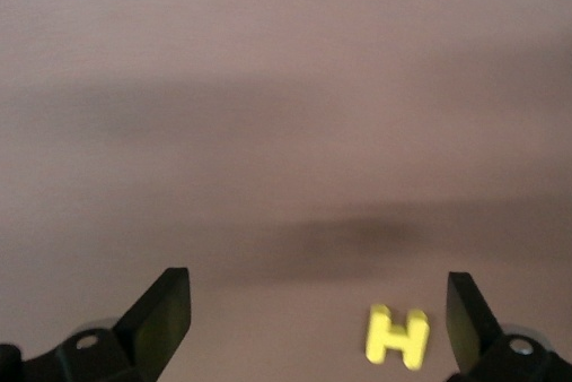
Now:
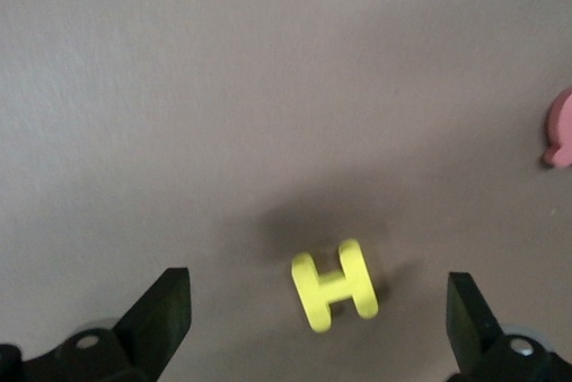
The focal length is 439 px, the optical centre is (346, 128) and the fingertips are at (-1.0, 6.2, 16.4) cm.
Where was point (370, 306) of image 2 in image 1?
[414, 362]
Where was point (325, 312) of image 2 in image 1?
[380, 351]
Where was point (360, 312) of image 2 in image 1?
[406, 363]
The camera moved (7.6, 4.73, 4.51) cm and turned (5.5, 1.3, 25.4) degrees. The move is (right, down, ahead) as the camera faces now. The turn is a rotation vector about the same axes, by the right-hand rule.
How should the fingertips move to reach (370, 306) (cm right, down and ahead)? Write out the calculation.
Same point in image 1: (414, 362)
Lens distortion: small
With the camera's turn undone = (414, 362) rotated by (-5.5, -1.3, -25.4) degrees = (515, 363)
Parallax in x = 515 - 370 = 145 px
Pixels from centre = 515 - 346 = 169 px
Depth = (focal length * move right - pixels from centre * move ahead) / parallax = (439 * 7.6 - 169 * 4.51) / 145 = (3336.4 - 762.19) / 145 = 2574.21 / 145 = 17.8 cm
Right of the camera = (x - centre x) * depth / focal length = (370 - 346) * 17.8 / 439 = 1.0 cm
Down from the camera = (y - centre y) * depth / focal length = (306 - 128) * 17.8 / 439 = 7.2 cm
Offset = (right, down, depth) - fingertips = (1.0, 7.2, 17.8) - (-1.0, 6.2, 16.4) = (2.0, 1.0, 1.4) cm
Is that point where the fingertips would close? maybe
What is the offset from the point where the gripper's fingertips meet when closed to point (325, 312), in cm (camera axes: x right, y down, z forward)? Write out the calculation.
Same point in image 1: (380, 351)
Lens distortion: small
With the camera's turn undone = (380, 351) rotated by (-5.5, -1.3, -25.4) degrees = (478, 368)
Parallax in x = 478 - 325 = 153 px
Pixels from centre = 478 - 346 = 132 px
Depth = (focal length * move right - pixels from centre * move ahead) / parallax = (439 * 7.6 - 132 * 4.51) / 153 = (3336.4 - 595.32) / 153 = 2741.08 / 153 = 17.9 cm
Right of the camera = (x - centre x) * depth / focal length = (325 - 346) * 17.9 / 439 = -0.9 cm
Down from the camera = (y - centre y) * depth / focal length = (312 - 128) * 17.9 / 439 = 7.5 cm
Offset = (right, down, depth) - fingertips = (-0.9, 7.5, 17.9) - (-1.0, 6.2, 16.4) = (0.1, 1.3, 1.5) cm
Is that point where the fingertips would close? maybe
